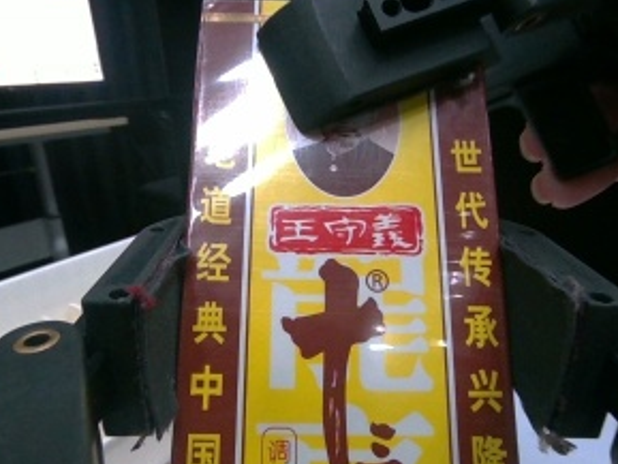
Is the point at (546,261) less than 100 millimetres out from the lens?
Yes
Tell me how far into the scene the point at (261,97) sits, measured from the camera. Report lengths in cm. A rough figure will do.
9 centimetres
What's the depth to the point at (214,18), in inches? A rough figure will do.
4 inches
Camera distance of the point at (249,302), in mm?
75 millimetres
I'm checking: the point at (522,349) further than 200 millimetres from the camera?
No
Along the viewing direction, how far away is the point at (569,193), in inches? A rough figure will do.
6 inches
